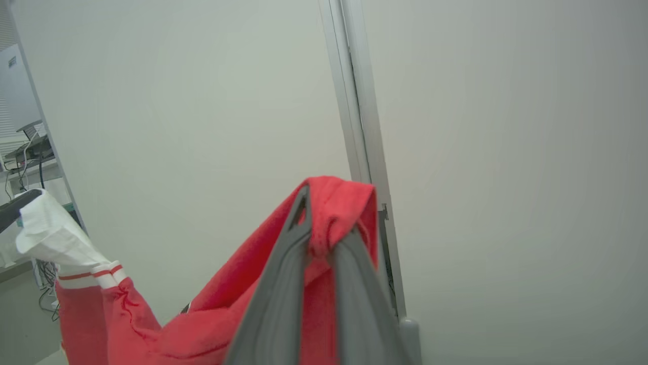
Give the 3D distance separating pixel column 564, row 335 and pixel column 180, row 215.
Best guess: 92.7 centimeters.

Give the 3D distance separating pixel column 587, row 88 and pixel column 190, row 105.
Best guess: 77.6 centimeters.

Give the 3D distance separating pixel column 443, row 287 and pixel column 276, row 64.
Best guess: 58.0 centimeters.

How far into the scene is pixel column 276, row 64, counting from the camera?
It's roughly 51.4 centimeters from the lens.

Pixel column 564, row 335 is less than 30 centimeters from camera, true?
no

